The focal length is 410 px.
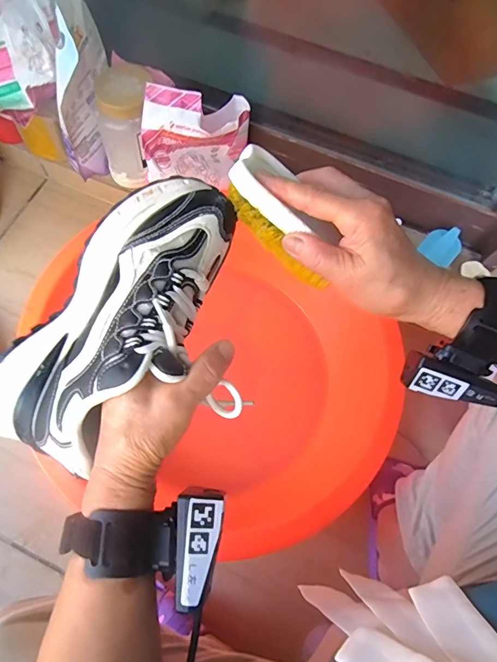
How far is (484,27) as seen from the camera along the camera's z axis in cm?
101.1

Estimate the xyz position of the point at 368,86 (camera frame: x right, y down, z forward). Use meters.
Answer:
(0.244, -0.507, 0.894)

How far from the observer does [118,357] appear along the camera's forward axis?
25.2cm

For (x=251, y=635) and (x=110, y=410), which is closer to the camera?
(x=110, y=410)

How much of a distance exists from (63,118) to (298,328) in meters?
0.518

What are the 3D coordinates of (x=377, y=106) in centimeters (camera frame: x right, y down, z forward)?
(25.7, -45.7, 87.9)

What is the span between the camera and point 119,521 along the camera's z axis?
0.236 m

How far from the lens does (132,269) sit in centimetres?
28.3

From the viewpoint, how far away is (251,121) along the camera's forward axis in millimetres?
739

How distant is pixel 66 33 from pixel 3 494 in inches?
26.85

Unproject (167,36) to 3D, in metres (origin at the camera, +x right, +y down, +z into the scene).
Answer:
(-0.165, -0.586, 0.815)

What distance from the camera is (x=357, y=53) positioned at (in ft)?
3.111

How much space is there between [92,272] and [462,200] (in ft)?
2.106

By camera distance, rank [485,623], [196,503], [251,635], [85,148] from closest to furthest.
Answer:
[485,623] → [196,503] → [251,635] → [85,148]

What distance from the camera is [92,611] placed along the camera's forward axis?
0.719 ft

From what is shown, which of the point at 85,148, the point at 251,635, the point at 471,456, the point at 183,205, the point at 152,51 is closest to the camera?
the point at 183,205

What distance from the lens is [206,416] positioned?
0.682m

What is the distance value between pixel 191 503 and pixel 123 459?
5.1cm

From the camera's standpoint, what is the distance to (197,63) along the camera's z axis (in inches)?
31.17

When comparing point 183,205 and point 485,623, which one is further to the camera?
point 183,205

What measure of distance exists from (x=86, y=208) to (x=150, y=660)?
2.541 ft

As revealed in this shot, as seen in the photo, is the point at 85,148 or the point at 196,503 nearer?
the point at 196,503

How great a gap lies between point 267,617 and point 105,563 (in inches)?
18.25
